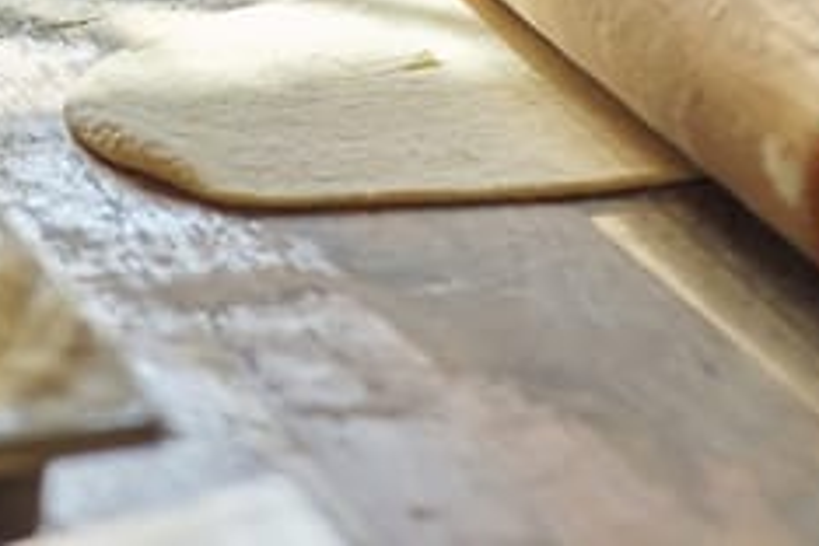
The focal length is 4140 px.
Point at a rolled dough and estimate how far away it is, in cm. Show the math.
Pixel: (365, 110)
Endpoints: (71, 96), (694, 173)
Span in the image = sqrt((694 - 71)^2 + (173 - 96)^2) = 628 px
Actual span: about 24.1 cm
Depth = focal length * actual span / span in the image = 4140 * 24.1 / 628 = 158.9 cm
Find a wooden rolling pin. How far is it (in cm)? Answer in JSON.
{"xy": [680, 5], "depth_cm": 151.8}
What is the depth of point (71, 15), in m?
1.685
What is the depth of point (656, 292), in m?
1.484
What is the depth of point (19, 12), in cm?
168.7
